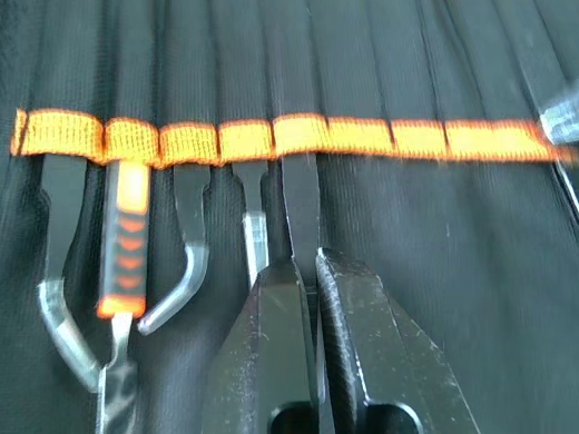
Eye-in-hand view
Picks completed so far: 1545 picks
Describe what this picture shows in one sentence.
A dark two-jawed gripper reaches toward a row of small hand tools held by an orange elastic band on black fabric.
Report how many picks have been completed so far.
1545 picks
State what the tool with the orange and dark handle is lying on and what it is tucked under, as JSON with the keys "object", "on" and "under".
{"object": "tool with orange and dark handle", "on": "black fabric", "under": "orange band"}
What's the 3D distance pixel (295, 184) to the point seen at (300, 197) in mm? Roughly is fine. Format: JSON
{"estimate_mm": 4}
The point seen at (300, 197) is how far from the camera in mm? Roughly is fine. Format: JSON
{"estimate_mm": 111}
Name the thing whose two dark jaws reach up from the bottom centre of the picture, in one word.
Gripper
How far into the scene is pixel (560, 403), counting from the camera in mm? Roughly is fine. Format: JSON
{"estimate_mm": 111}
